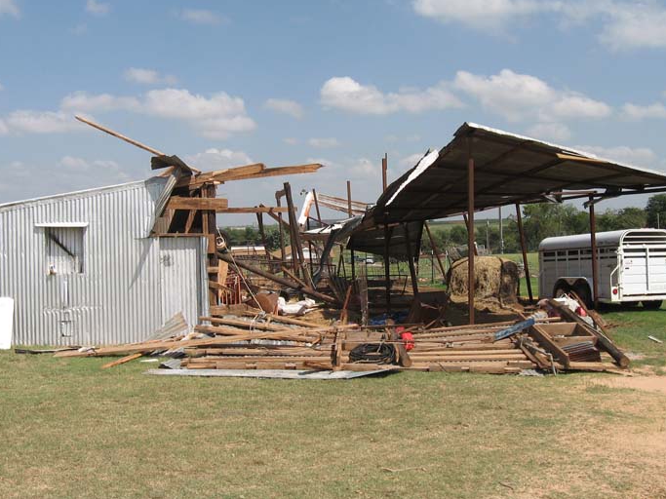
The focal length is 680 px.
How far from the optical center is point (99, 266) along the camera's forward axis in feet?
51.0

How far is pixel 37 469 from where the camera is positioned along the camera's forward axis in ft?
21.3

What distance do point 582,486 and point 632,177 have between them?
1139 cm

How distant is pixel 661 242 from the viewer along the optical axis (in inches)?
693

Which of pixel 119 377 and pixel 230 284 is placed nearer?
pixel 119 377

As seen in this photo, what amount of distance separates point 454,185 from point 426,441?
436 inches

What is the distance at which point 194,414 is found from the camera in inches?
340

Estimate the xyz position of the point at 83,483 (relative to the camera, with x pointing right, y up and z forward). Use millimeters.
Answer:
(-2213, -2079, 6040)

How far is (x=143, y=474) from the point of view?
627 centimetres

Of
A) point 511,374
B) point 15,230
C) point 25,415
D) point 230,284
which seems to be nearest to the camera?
point 25,415

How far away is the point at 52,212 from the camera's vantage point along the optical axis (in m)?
15.5

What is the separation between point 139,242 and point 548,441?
1112 cm

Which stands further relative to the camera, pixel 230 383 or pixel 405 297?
pixel 405 297

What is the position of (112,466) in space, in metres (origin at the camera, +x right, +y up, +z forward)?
(-2.12, -2.08, 6.54)

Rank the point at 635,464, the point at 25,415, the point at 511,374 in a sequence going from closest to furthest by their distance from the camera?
the point at 635,464
the point at 25,415
the point at 511,374

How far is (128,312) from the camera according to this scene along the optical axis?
15.5 metres

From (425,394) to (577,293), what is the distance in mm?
10551

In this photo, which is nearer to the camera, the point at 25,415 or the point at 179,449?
the point at 179,449

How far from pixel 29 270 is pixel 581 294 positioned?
13.9 metres

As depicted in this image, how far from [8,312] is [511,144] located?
1148cm

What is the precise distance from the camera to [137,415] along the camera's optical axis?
28.5 ft

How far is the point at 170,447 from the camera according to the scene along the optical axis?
7.15 meters

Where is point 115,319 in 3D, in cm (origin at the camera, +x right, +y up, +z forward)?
(-495, -159, 1546)
